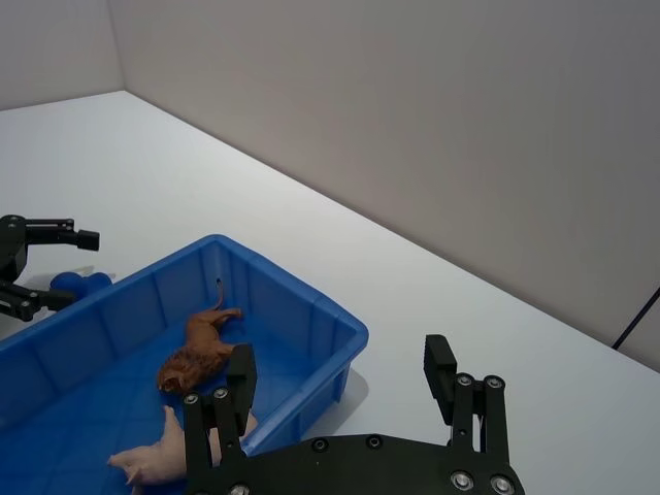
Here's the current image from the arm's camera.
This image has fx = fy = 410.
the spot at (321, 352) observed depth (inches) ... 13.6
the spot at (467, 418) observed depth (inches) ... 5.1
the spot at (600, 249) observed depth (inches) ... 15.0
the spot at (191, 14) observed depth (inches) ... 25.2
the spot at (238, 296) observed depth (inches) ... 15.4
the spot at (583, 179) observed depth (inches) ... 14.4
